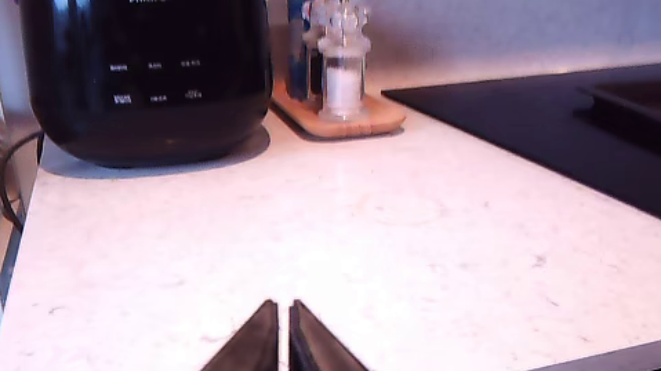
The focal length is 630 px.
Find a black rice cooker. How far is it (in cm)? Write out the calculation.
Pixel: (146, 42)
Edge pixels: (25, 53), (267, 32)
Apparent size = sqrt((267 - 25)^2 + (53 - 32)^2) = 243 px
Physical size ≈ 22.1 cm
Depth = focal length * physical size / apparent size = 630 * 22.1 / 243 = 57.3 cm
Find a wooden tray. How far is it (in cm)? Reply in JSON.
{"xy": [351, 127], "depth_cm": 70.1}
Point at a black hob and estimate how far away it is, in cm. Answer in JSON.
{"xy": [595, 130], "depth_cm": 71.0}
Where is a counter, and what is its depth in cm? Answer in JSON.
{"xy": [347, 254], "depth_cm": 43.1}
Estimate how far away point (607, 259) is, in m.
0.41
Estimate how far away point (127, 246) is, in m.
0.46
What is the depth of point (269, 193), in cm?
54.8
